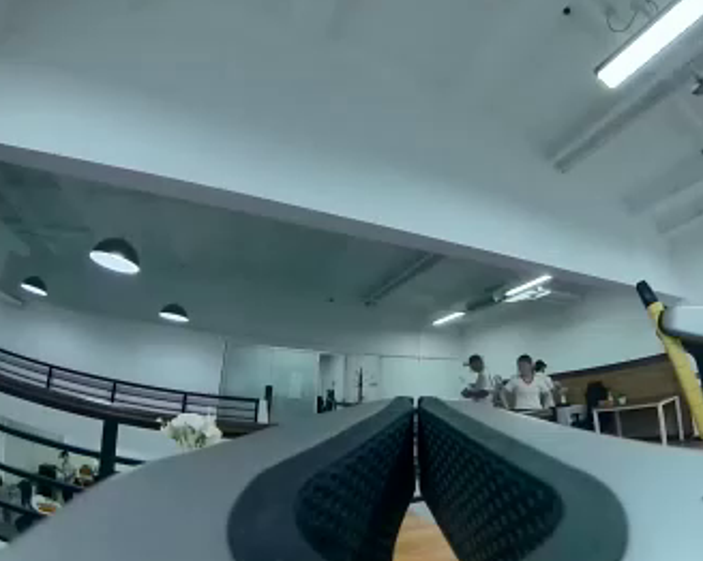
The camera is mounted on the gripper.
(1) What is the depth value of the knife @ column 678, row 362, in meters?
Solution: 0.179 m from the camera.
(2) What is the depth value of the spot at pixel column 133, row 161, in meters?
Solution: 1.637 m from the camera.
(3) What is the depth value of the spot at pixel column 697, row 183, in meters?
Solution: 2.542 m from the camera.
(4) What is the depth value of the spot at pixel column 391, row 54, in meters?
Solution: 2.435 m from the camera.
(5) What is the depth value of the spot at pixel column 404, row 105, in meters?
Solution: 2.497 m from the camera.
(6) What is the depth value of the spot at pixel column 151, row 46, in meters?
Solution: 1.905 m from the camera.
